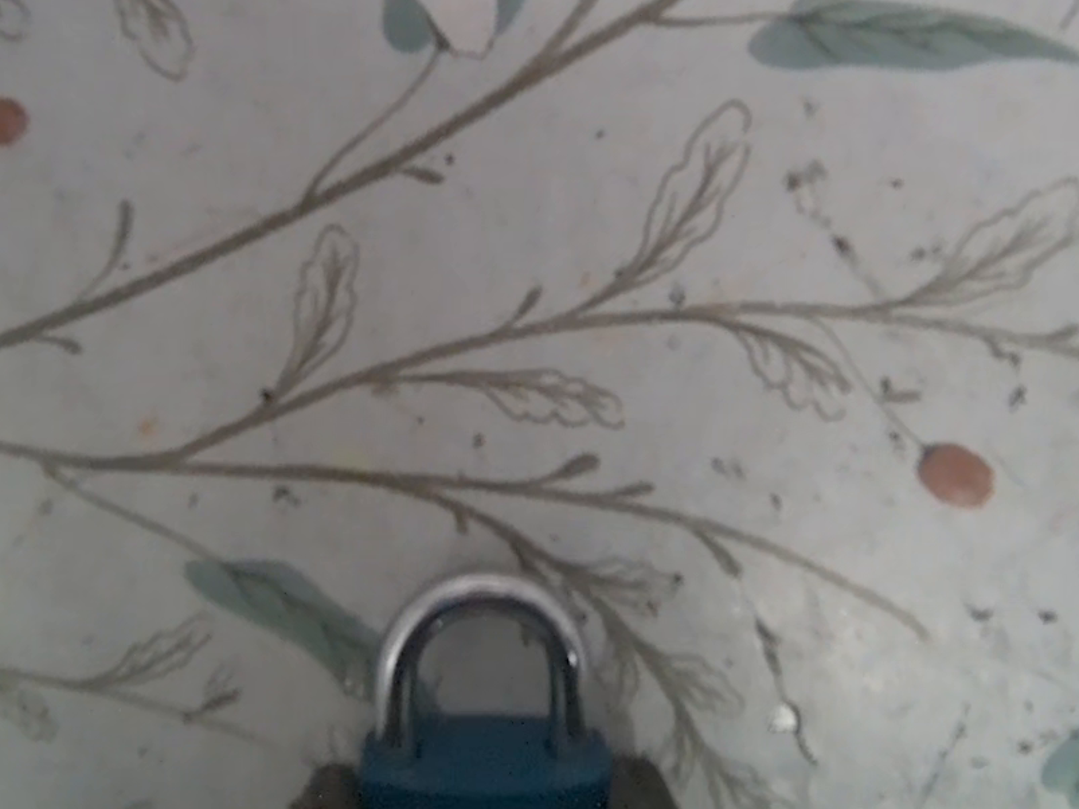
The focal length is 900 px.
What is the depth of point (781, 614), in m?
0.094
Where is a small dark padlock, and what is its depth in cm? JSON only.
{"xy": [481, 790], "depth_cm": 8.4}
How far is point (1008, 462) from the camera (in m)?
0.090
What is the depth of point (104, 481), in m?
0.092
